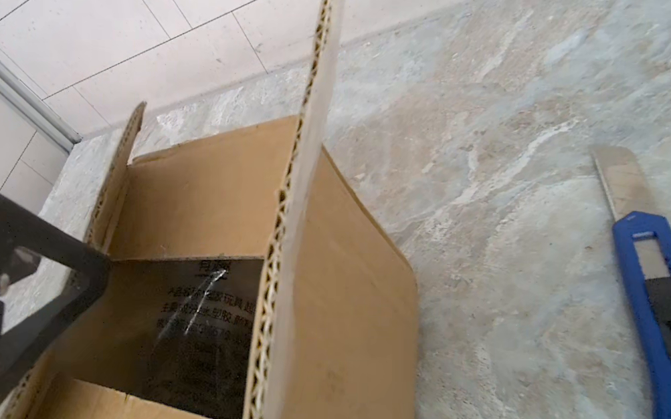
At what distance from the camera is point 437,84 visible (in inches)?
16.50

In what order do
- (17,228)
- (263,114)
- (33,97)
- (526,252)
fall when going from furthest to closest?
(33,97) → (263,114) → (526,252) → (17,228)

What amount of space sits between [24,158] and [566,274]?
0.745m

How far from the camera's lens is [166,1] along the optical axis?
1.687 ft

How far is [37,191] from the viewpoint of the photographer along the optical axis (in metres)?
0.674

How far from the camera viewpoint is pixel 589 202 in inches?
12.33

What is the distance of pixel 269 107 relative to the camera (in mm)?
503

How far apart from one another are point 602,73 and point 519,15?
97mm

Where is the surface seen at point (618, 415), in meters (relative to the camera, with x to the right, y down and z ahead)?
(0.131, 0.093, 0.249)

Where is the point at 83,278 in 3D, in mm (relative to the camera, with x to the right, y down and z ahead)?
(-98, 26, 159)

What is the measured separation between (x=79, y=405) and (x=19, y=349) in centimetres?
4.5

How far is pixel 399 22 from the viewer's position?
20.23 inches

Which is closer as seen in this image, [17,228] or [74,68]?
[17,228]

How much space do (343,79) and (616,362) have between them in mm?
319

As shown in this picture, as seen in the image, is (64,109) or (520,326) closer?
(520,326)

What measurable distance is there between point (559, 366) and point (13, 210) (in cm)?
26.9

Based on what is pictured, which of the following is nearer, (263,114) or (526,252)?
(526,252)

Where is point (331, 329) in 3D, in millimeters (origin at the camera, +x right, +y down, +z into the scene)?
(-3, 40, 163)

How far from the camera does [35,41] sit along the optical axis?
0.570m

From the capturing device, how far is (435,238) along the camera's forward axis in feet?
1.104

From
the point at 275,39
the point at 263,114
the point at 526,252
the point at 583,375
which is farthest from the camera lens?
the point at 275,39

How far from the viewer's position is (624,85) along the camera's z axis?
1.151 feet

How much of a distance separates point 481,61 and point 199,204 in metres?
0.302
